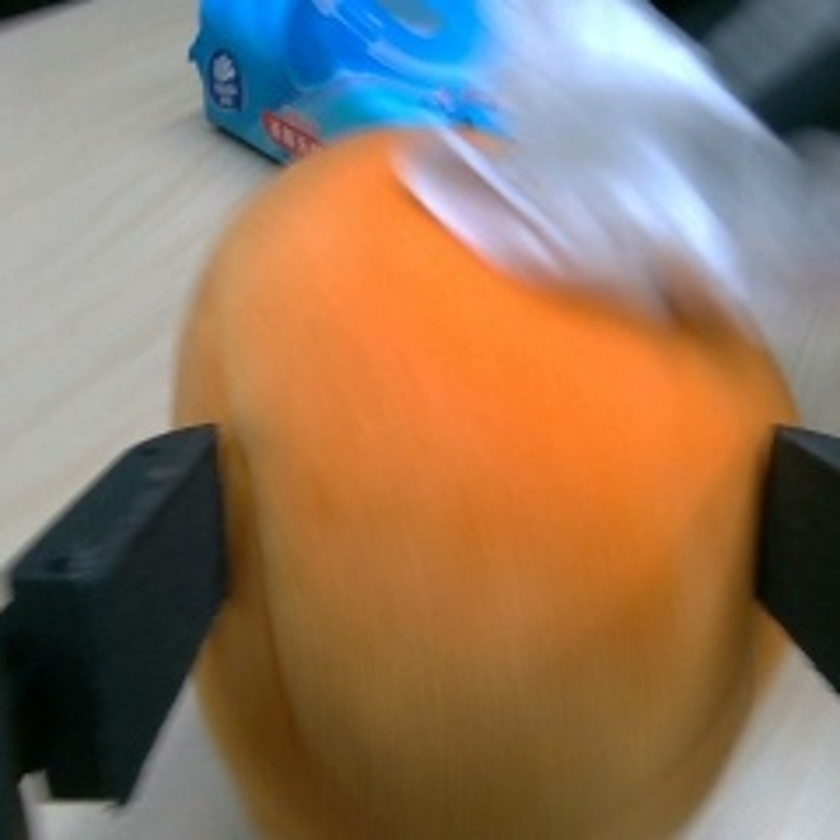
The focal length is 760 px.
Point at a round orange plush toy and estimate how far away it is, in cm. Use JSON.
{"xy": [491, 645], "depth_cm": 8.5}
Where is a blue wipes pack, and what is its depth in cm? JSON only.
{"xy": [323, 68], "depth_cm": 30.3}
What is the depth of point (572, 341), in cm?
10.6
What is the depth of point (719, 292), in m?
0.108
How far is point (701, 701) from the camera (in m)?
0.091
